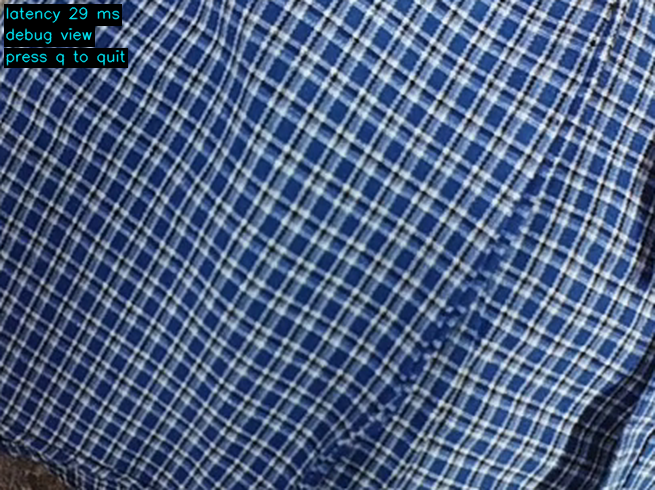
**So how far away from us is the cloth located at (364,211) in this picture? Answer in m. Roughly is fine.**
I'd say 0.12 meters.

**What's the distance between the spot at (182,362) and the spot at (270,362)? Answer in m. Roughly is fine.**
It's about 0.02 meters.

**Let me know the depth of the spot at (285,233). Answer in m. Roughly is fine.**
About 0.12 meters.

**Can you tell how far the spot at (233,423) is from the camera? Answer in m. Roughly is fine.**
Somewhere near 0.13 meters.

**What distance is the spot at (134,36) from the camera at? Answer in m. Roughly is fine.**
0.12 meters from the camera.

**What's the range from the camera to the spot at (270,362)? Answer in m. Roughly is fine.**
0.13 meters or so.

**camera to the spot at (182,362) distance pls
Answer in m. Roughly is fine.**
Approximately 0.13 meters.

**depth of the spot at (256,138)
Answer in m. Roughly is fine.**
It's 0.11 meters away.

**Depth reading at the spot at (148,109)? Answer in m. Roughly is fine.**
About 0.12 meters from the camera.

